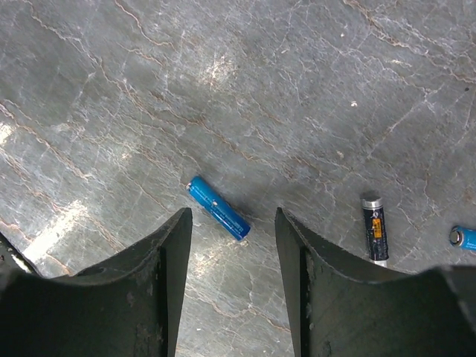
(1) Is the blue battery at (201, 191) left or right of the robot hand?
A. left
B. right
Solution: A
